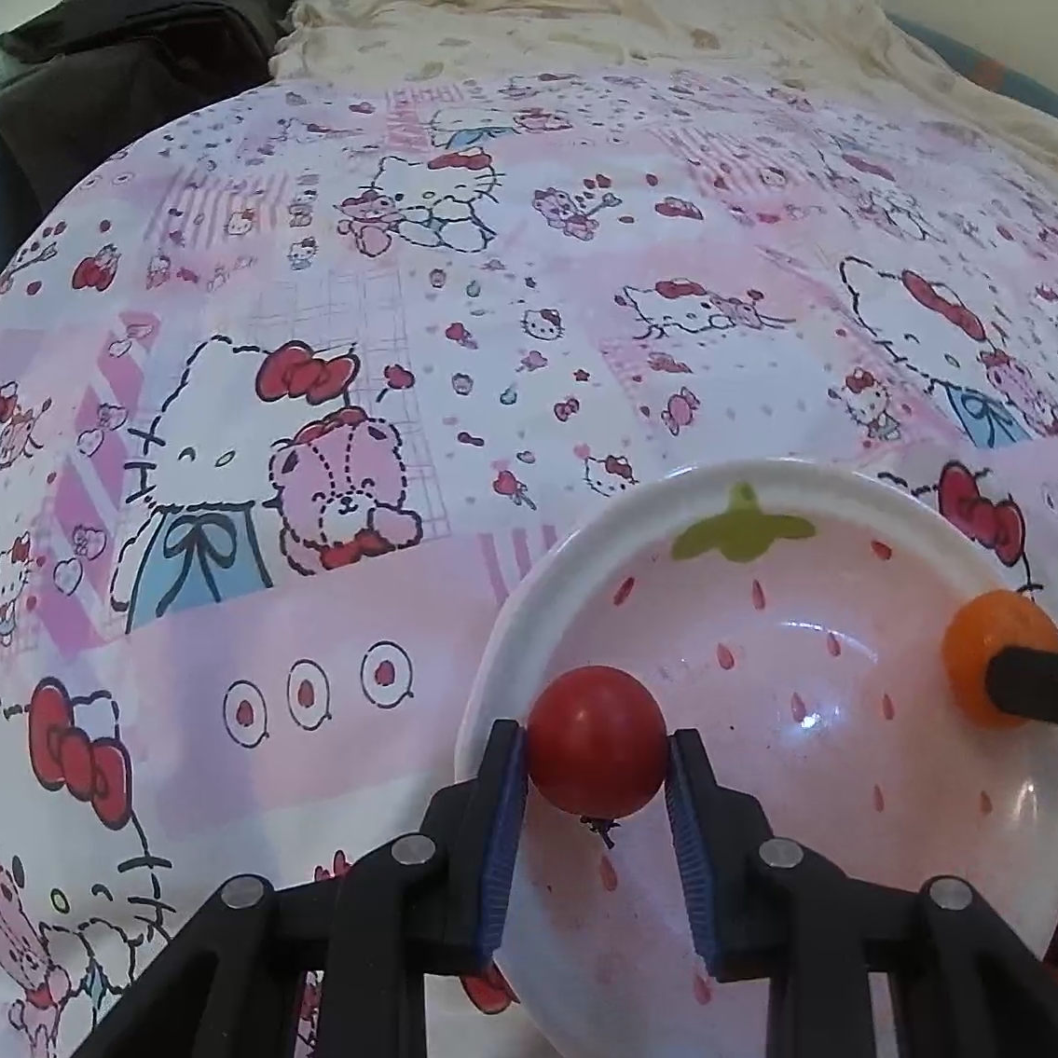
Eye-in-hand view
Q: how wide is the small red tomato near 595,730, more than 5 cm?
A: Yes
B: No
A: B
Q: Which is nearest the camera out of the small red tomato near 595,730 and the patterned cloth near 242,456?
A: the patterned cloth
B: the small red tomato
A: B
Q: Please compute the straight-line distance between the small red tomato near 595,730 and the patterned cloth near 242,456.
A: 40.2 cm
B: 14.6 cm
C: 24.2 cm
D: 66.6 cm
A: B
